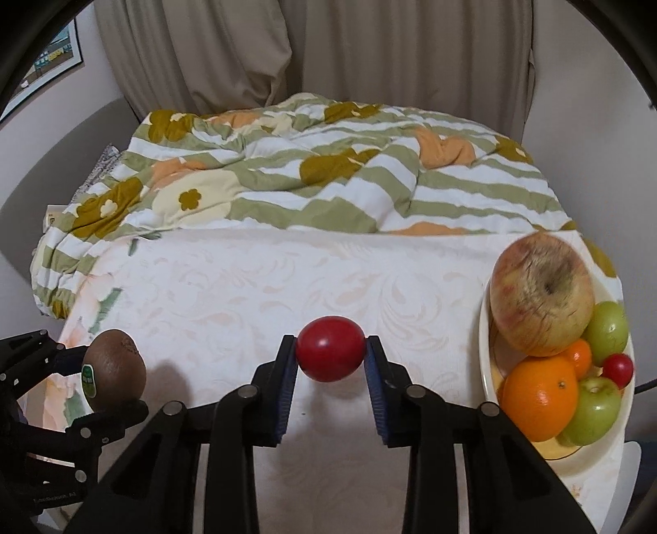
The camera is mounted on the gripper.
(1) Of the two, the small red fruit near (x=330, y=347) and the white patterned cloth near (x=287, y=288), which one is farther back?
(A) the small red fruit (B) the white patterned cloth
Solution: B
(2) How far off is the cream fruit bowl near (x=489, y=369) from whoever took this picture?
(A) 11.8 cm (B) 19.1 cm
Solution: A
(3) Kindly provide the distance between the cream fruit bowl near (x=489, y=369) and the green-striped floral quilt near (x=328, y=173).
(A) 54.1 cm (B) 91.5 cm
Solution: A
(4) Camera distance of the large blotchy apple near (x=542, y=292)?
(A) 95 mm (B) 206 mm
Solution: A
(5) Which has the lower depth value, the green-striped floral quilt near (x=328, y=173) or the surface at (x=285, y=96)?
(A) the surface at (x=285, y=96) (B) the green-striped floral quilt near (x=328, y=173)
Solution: B
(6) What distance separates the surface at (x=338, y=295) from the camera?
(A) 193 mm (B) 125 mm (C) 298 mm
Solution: A
